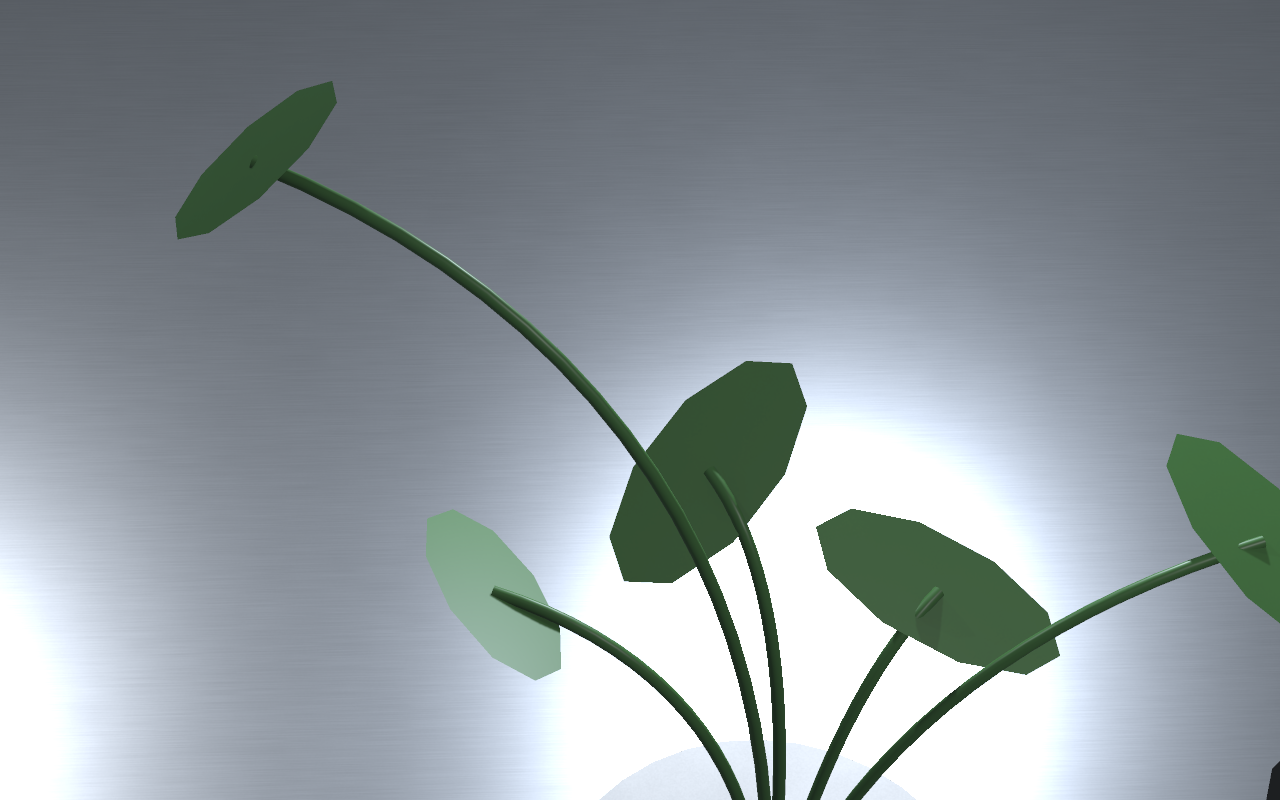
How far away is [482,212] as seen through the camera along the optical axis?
1.425 meters

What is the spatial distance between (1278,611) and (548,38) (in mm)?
606

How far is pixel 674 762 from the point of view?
3.651ft

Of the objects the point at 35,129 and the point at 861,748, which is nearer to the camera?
the point at 861,748

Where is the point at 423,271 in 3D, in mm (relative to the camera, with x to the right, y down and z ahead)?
(-92, -54, 1403)

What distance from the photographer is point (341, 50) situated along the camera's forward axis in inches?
58.14

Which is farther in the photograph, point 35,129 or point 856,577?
point 35,129

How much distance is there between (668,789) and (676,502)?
21.3 centimetres

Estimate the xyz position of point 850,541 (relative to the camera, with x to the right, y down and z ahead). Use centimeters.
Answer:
(6.3, 4.3, 99.6)

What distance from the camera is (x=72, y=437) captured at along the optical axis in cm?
134.0

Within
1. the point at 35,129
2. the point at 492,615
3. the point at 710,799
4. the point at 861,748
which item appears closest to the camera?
the point at 492,615

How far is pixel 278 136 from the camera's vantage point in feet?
2.889

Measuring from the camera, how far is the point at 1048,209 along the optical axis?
144.7cm

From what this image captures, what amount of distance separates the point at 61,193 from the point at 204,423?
0.139m

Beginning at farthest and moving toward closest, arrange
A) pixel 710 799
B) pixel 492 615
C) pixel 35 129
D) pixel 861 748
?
pixel 35 129, pixel 861 748, pixel 710 799, pixel 492 615

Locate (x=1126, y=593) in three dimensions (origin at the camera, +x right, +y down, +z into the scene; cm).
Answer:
(14.4, 5.7, 98.1)

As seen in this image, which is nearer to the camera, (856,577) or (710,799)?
(856,577)

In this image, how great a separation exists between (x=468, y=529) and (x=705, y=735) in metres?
0.095

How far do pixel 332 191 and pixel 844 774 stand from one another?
33.1 cm

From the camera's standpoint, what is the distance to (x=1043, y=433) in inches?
54.05

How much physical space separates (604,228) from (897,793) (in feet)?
1.274

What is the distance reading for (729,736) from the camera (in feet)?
4.181

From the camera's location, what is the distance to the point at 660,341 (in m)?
1.389
